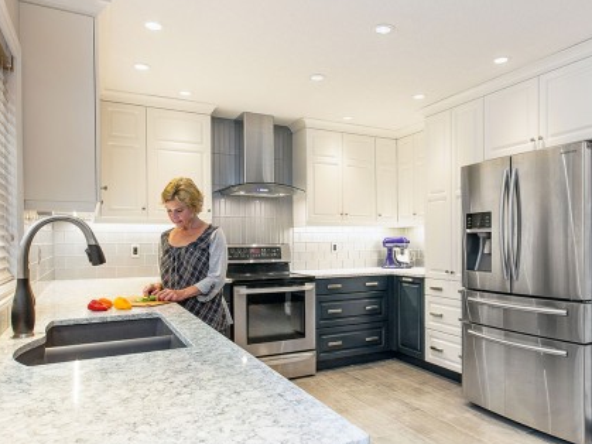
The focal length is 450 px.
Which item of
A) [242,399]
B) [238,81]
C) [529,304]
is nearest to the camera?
[242,399]

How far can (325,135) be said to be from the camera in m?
4.44

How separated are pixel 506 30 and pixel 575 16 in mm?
341

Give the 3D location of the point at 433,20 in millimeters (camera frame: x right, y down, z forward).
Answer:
(738, -1077, 2360)

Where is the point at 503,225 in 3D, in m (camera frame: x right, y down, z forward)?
(1.32, 0.02, 2.73)

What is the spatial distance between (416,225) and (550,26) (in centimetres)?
273

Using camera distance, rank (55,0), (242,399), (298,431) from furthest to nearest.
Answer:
(55,0) → (242,399) → (298,431)

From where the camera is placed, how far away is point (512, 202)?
2.68 m

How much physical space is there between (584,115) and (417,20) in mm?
1171

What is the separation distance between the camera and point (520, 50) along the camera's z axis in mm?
2668

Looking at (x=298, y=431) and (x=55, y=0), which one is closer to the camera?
(x=298, y=431)

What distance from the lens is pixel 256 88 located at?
3.46m

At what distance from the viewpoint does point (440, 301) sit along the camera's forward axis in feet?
12.0

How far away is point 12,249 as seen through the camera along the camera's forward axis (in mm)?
1819

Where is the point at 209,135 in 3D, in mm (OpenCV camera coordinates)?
(-743, -761, 4015)

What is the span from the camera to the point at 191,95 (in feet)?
12.0

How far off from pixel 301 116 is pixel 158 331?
2.88 m

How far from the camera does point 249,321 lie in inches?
145

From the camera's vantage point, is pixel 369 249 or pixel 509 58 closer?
pixel 509 58

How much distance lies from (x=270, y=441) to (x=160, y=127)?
3549mm

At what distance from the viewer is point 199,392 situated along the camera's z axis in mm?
858

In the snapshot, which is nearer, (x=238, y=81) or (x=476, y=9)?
(x=476, y=9)

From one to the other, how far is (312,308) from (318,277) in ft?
0.93
